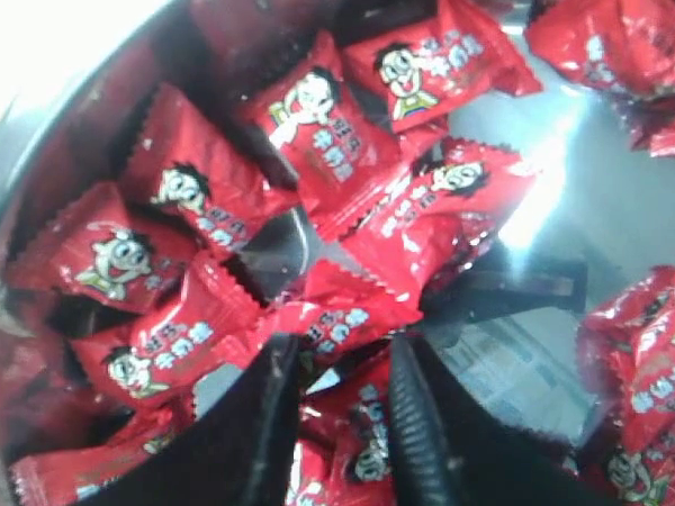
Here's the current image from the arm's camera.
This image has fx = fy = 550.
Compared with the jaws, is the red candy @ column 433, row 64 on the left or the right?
Right
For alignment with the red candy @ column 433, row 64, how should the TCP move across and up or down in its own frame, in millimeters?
Right 18 millimeters, up 63 millimeters
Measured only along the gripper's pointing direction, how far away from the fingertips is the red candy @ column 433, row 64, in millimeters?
15 millimeters
